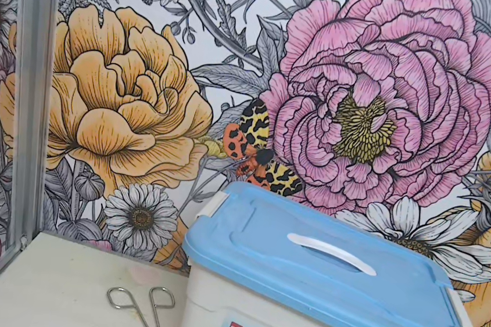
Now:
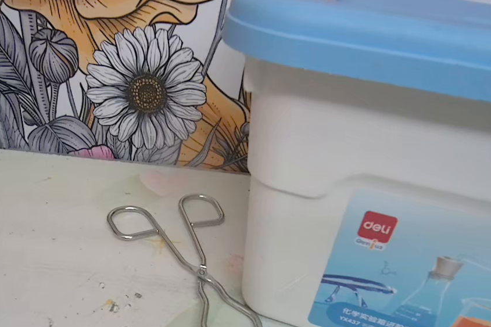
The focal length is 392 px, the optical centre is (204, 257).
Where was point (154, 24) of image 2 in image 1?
[153, 184]
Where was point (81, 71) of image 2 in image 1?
[103, 197]
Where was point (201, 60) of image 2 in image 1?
[177, 208]
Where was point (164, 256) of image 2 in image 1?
[137, 321]
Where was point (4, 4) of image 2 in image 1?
[67, 154]
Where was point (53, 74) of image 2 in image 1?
[86, 195]
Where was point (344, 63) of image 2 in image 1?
[221, 271]
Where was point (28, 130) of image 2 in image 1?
[59, 221]
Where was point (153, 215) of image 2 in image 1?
[133, 296]
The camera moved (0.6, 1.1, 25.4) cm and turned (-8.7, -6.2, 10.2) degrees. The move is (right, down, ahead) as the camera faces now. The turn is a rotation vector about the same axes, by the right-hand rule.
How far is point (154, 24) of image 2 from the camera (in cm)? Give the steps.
Match in image 1: (153, 184)
Lens distortion: small, but non-square pixels can throw off triangulation
Depth by eye ≈ 37.5 cm
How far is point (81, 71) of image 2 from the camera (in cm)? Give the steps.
Match in image 1: (103, 197)
Lens distortion: small, but non-square pixels can throw off triangulation
Depth by eye ≈ 40.7 cm
